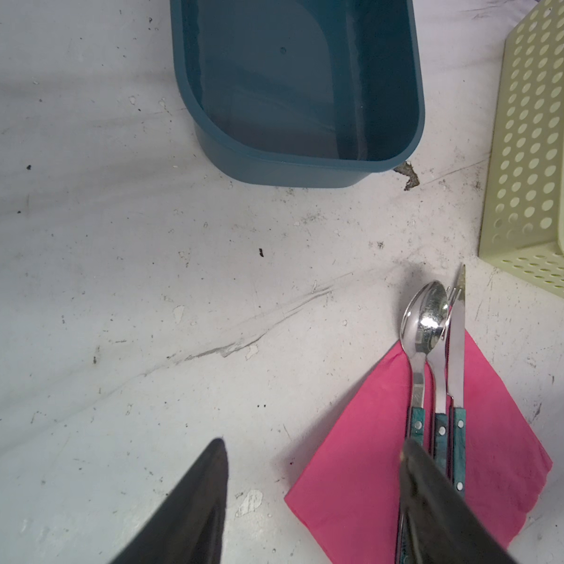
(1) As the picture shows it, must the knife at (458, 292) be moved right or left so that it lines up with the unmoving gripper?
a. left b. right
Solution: a.
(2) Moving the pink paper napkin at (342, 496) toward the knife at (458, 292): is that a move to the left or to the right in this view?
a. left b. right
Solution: b.
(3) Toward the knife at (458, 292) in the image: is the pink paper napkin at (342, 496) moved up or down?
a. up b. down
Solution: a.
